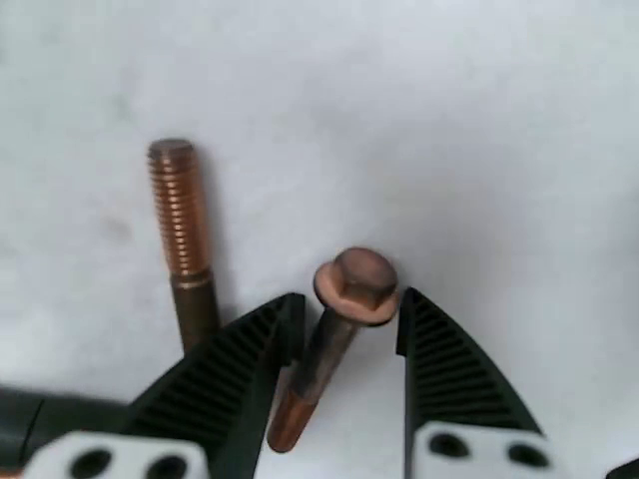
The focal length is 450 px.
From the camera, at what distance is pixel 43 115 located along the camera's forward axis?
9.0 cm

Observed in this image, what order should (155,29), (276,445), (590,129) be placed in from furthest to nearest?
(276,445), (590,129), (155,29)

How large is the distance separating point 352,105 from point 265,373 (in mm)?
64

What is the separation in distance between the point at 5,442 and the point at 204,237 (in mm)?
73

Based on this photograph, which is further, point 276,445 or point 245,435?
point 276,445

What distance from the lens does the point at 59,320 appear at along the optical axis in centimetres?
11.4

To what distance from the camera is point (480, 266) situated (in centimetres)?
12.2

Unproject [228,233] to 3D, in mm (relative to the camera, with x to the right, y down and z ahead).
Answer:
(-22, -1, 109)

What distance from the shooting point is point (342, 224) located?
0.111m

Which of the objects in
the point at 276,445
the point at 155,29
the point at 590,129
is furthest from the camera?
the point at 276,445

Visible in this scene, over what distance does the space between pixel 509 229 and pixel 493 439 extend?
59 millimetres

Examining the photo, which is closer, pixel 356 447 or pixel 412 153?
pixel 412 153

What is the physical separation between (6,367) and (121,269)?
45 mm

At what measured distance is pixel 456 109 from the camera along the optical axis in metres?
0.100

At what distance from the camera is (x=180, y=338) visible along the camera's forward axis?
0.374 ft

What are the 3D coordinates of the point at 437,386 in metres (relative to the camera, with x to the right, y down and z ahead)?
(0.023, 0.030, 0.090)

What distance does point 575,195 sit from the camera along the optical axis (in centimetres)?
11.5

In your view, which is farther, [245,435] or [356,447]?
[356,447]

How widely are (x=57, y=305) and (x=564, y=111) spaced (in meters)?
0.129

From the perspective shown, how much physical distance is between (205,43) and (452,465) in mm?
86

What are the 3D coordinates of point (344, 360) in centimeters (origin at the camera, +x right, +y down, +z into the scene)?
(0.7, 3.7, 13.7)

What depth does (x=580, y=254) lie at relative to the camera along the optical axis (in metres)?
0.125

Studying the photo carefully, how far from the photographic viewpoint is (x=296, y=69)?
0.301ft
